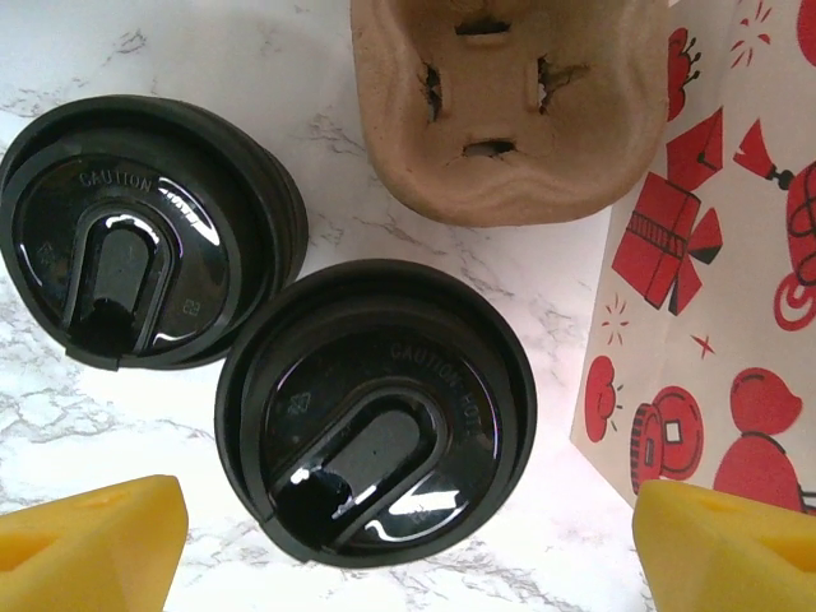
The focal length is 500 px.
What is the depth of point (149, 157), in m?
0.135
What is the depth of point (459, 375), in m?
0.125
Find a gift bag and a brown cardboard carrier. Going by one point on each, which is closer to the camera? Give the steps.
Gift bag: at (698, 392), depth ~ 17.5 cm
Brown cardboard carrier: at (511, 111), depth ~ 20.7 cm
Comparison: 17.5 < 20.7
Closer to the camera: gift bag
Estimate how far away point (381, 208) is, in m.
0.235
